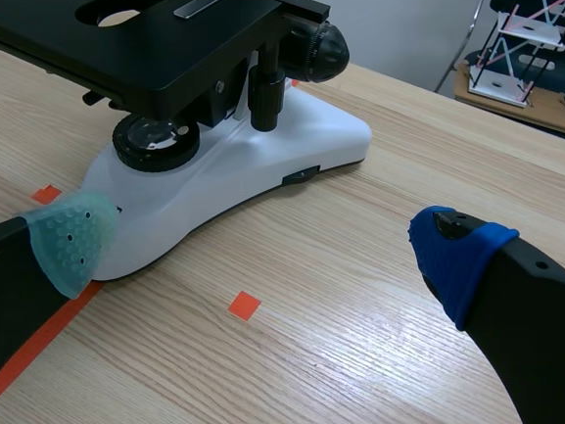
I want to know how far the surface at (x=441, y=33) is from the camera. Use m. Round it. 1.27m
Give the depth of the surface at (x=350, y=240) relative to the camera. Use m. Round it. 0.35m
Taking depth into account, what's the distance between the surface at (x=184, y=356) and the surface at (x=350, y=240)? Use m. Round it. 0.17m
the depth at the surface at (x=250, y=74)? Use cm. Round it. 29cm
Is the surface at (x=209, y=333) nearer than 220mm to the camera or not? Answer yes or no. No
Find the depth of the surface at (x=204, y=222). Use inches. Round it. 13in
